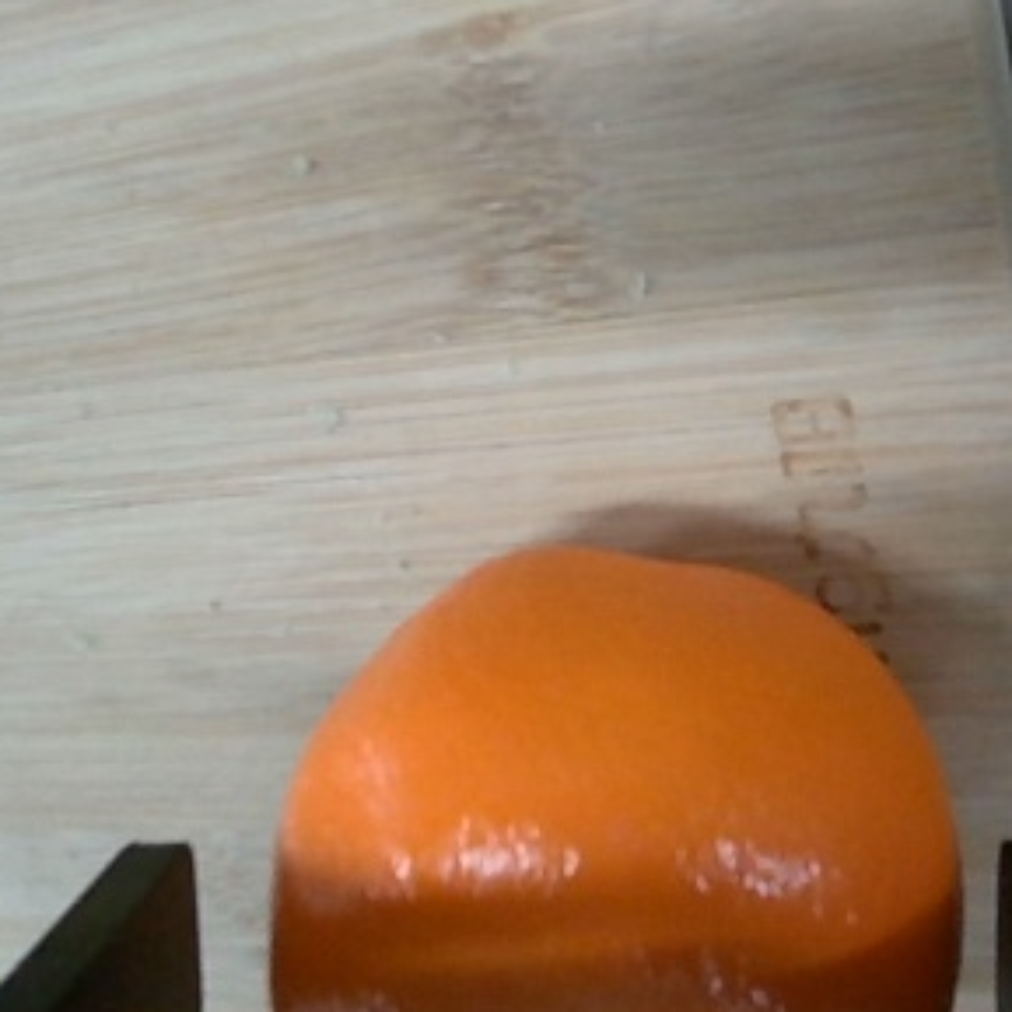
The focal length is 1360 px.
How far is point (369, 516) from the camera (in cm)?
18.3
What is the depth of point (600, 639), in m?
0.14
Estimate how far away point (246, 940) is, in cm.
21.9
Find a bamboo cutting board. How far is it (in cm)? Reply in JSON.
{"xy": [141, 222], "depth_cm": 17.7}
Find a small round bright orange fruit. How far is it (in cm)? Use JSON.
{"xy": [618, 919], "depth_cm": 12.0}
